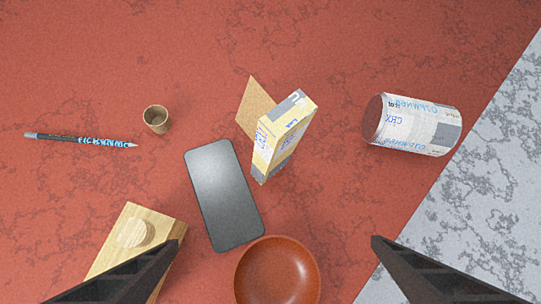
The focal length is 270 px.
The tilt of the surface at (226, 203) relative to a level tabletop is 0 deg.
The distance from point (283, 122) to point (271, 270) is 20.8 cm.
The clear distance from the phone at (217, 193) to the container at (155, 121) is 4.2 cm.
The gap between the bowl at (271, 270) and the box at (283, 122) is 6.7 cm.
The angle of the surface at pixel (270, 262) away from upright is 90 deg.
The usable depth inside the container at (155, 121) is 2.7 cm.
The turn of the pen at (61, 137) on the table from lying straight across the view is 4 deg.
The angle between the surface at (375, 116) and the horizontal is 90 deg.
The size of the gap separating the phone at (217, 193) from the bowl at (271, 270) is 1.0 cm.
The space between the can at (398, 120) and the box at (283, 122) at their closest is 11.8 cm.
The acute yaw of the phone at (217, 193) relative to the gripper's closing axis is 69 deg.
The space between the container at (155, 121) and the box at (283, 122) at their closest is 13.0 cm.
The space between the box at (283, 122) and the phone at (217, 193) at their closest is 0.9 cm.
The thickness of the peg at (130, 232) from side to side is 2.6 cm.
